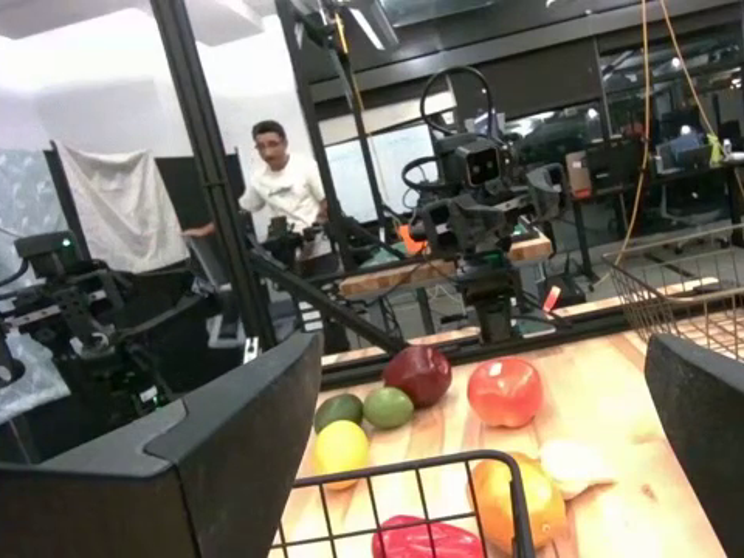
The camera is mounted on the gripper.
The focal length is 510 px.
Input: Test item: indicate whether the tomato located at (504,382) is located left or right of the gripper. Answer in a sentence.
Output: Pretty sure it's right.
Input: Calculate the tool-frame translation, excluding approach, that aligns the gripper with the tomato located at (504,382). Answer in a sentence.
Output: Move 4.8 centimetres to the right and 23.5 centimetres down.
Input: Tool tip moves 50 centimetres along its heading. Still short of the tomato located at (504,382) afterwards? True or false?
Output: False.
